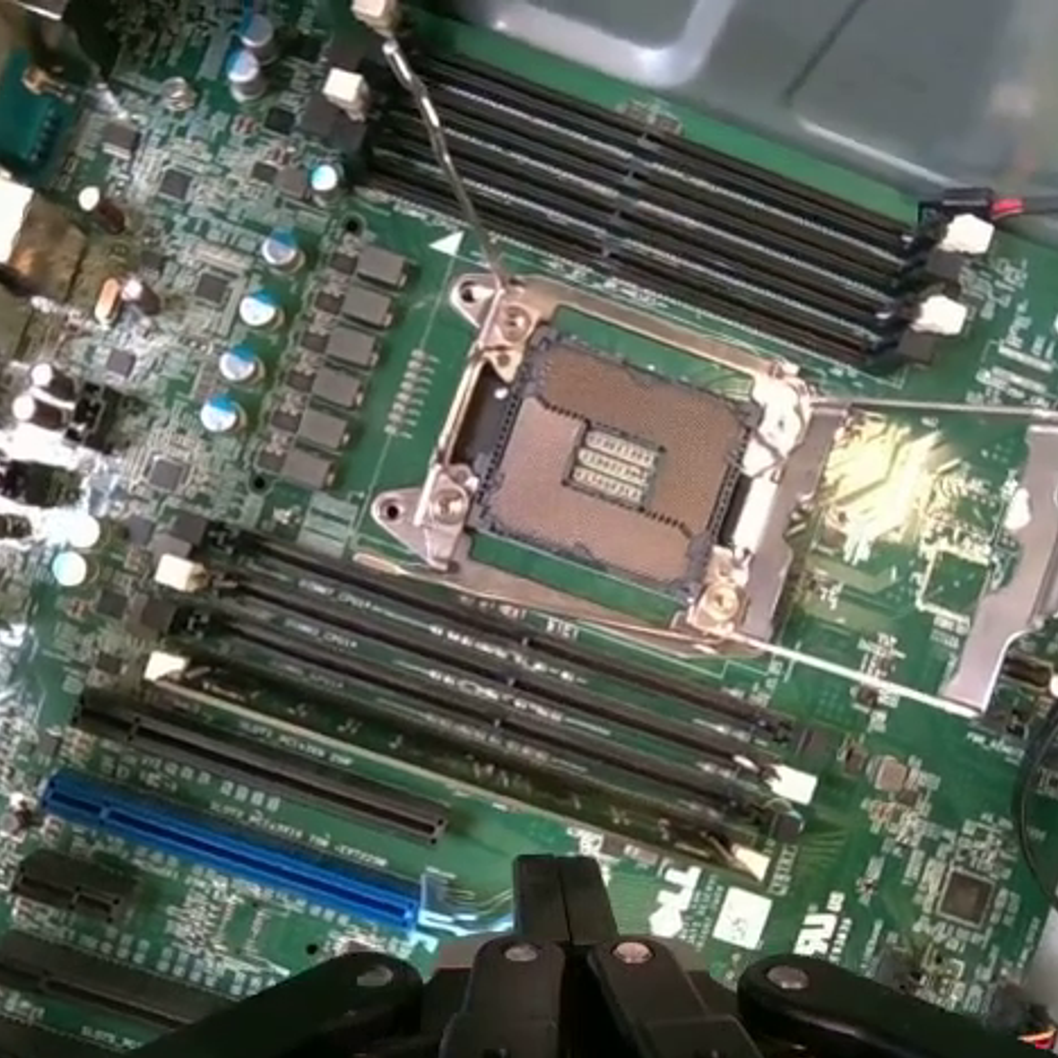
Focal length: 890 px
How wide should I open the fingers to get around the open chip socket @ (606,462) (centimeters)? 6.0
